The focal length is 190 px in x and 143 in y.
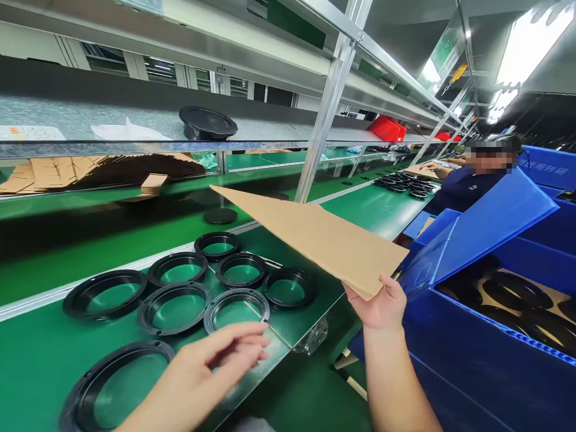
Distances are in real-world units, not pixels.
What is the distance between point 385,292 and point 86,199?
1.19m

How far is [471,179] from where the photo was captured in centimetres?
118.9

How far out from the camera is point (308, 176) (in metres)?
0.74

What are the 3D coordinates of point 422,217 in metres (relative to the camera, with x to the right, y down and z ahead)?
(0.797, 0.015, 1.109)

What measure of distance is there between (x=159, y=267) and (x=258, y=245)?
0.835 ft

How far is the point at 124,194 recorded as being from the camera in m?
0.86

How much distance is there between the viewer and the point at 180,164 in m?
1.03

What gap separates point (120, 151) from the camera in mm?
339

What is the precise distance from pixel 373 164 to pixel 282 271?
3.75 meters

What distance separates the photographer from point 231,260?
507 mm

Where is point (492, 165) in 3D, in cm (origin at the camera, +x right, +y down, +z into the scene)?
(108.5, -35.5, 97.5)

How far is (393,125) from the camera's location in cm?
117.7

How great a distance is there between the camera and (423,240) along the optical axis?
2.755ft

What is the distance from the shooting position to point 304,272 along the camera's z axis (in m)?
0.48

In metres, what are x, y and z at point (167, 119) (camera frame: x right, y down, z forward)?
(-0.281, -0.302, 0.455)

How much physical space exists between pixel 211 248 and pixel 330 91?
0.70 metres
